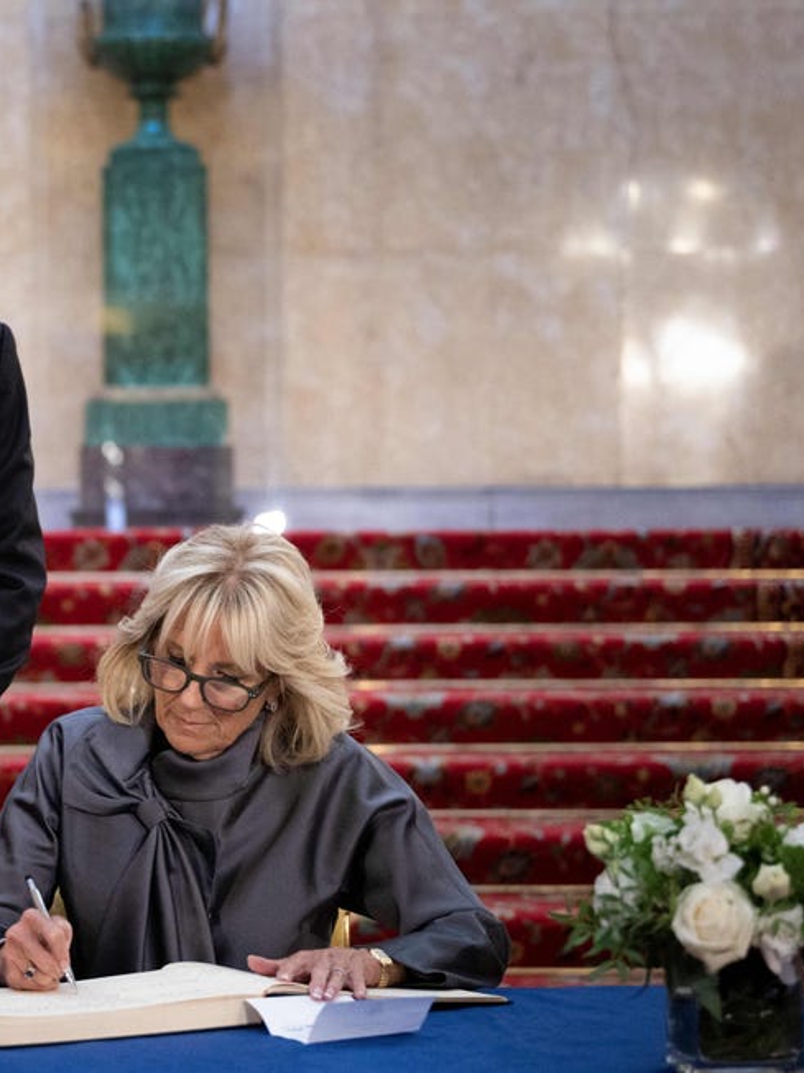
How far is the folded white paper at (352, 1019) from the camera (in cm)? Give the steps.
Edges: (250, 1005), (432, 1005)
Physical size: about 20.6 cm
Size in pixels = 432 - 250 = 182 px
Focal length: about 1980 px
Distance = focal length * physical size / size in pixels = 1980 * 20.6 / 182 = 224.1 cm
